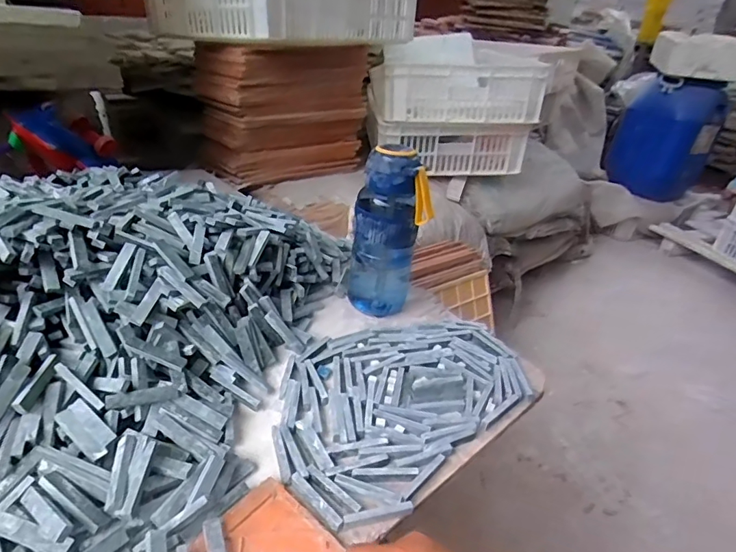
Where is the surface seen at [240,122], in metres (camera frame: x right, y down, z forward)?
(-0.260, -0.314, 0.976)

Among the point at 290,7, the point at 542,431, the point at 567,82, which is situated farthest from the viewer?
the point at 567,82

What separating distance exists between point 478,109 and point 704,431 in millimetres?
951

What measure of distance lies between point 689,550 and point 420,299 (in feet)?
2.37

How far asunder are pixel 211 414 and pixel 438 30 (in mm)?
2271

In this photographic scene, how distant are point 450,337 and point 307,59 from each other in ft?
2.13

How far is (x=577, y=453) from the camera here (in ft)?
3.42

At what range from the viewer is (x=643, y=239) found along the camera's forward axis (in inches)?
75.22

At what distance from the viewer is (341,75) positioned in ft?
3.43

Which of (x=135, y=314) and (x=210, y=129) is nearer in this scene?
(x=135, y=314)

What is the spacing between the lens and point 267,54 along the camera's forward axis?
897mm

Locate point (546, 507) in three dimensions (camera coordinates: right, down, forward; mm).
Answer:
(348, 452, 936)

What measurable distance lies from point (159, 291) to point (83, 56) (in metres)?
0.57

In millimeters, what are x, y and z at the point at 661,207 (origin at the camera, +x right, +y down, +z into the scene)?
(1222, -284, 1998)

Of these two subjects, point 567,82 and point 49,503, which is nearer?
point 49,503

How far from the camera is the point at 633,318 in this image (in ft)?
4.86

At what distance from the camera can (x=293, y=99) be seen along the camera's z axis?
100.4 cm

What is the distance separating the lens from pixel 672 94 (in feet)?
5.55

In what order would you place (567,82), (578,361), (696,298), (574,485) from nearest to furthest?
(574,485)
(578,361)
(696,298)
(567,82)

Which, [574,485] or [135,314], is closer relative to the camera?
[135,314]

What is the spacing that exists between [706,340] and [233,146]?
1.40m

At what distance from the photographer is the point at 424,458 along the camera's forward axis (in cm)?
45.7

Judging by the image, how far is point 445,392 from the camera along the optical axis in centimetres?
53.2
